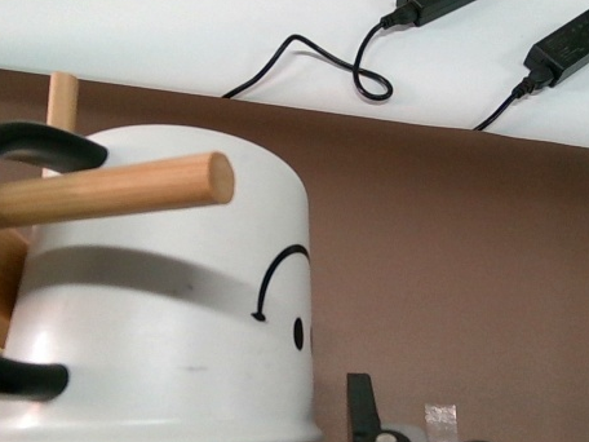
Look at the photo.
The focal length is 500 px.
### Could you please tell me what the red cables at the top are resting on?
The cables at the top are black, not red, and they lie across a white surface.

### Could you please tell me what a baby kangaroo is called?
A joey

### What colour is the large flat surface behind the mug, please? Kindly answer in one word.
Brown

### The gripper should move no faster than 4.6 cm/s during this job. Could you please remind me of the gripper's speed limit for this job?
The gripper's speed limit is 4.6 cm/s.

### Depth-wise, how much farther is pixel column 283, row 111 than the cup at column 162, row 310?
approximately 39.5 centimetres

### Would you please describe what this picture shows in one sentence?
A white mug-like container with a simple drawn face and a dark handle sits beside wooden pegs, with a brown surface and some cables behind it.

